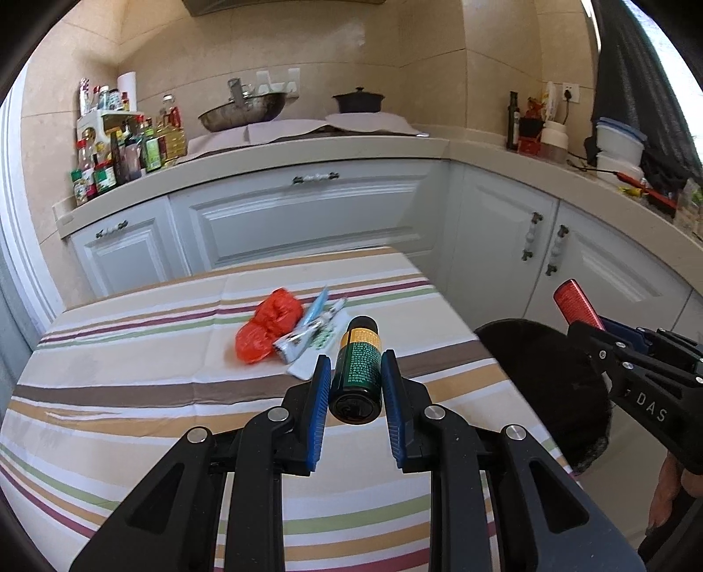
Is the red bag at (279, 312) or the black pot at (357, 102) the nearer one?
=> the red bag
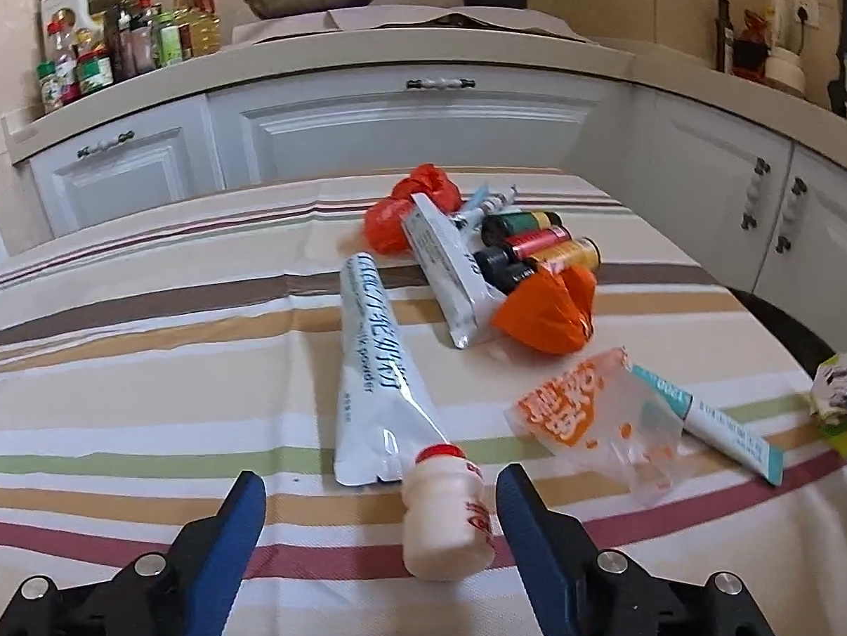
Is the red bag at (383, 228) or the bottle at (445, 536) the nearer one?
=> the bottle
